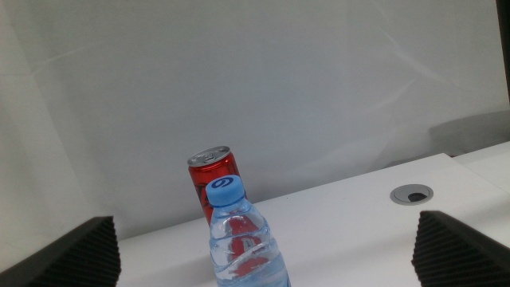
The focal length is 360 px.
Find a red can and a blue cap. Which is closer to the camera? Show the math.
Red can: pixel (211, 163), depth ≈ 41.5 cm
Blue cap: pixel (224, 188), depth ≈ 29.5 cm
Depths: 29.5 < 41.5
Closer to the camera: blue cap
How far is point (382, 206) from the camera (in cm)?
51.0
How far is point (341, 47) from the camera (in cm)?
58.1
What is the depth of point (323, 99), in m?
0.603
